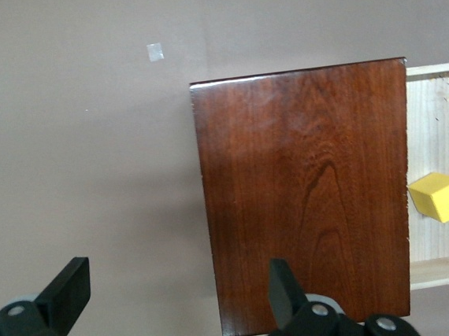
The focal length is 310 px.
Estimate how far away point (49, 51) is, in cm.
55.0
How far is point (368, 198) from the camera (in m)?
0.381
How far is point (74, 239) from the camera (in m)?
0.606
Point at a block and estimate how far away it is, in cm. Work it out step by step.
Pixel: (428, 192)
Opposite edges: (428, 175), (428, 216)
Size in pixels = 216 - 175 = 41 px
Physical size ≈ 6.3 cm
Depth = focal length * physical size / size in pixels = 310 * 6.3 / 41 = 47.6 cm
